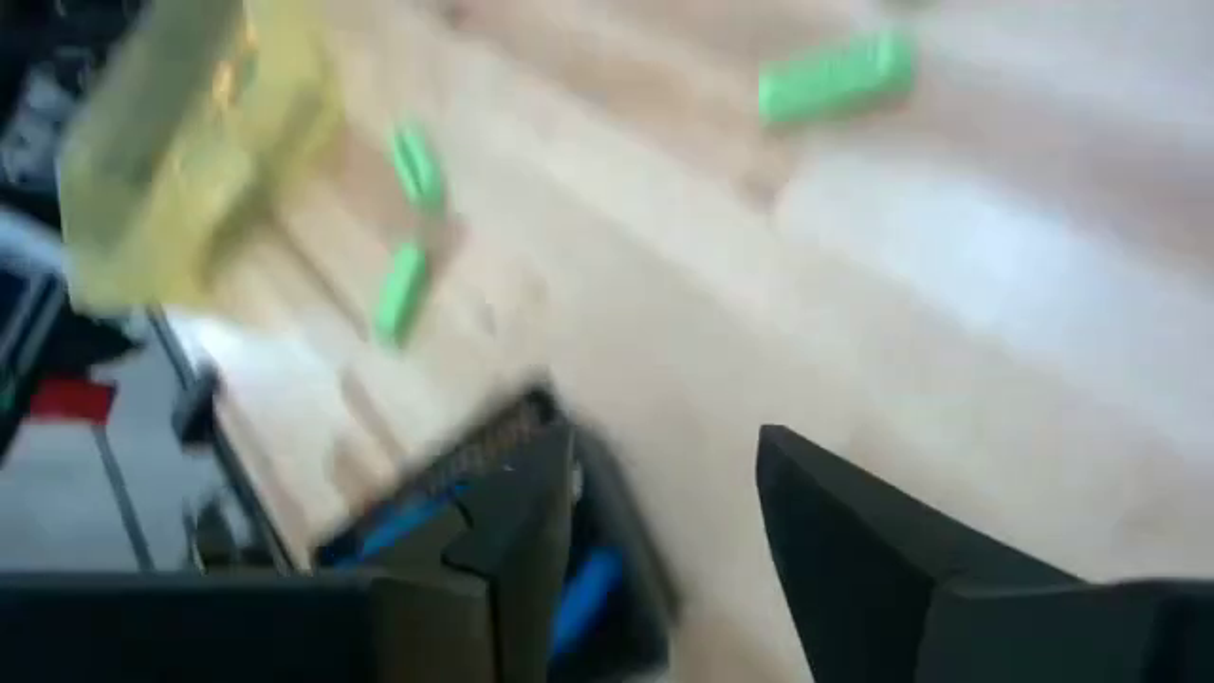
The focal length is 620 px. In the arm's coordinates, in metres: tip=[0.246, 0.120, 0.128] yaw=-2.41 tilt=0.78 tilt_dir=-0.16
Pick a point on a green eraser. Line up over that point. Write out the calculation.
Green eraser: at (820, 84)
Spot straight below the gripper: (838, 465)
Offset right in the picture: about 0.007 m, ignoring height (the point only appears left of the landing spot because of the viewpoint)
Offset up in the picture: about 0.152 m
Picture right, in the arm's axes = (cos(yaw), sin(yaw)) = (cos(-2.41), sin(-2.41)) = (-0.744, -0.668)
Picture up, in the arm's axes = (-sin(yaw), cos(yaw)) = (0.668, -0.744)
Move = offset right * picture right + offset up * picture up = 0.007 * (-0.744, -0.668) + 0.152 * (0.668, -0.744) = (0.096, -0.118) m
Goal = tip + move = (0.246, 0.120) + (0.096, -0.118) = (0.342, 0.002) m
Length of the move = sqrt(0.096^2 + (-0.118)^2) = 0.152 m
Already lined up (within 0.02 m)? 0.152 >= 0.02, so no
